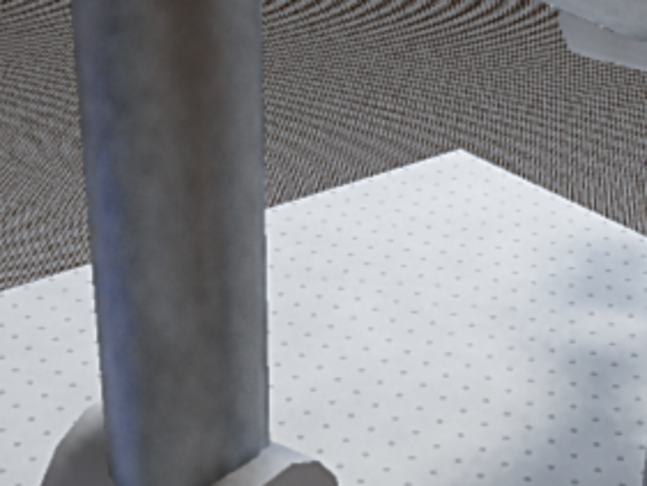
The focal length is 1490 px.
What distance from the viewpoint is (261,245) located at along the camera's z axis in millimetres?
648

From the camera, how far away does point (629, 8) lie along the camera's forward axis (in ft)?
2.410

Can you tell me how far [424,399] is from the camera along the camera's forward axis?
1013mm

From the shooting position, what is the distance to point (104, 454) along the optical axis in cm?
69.9
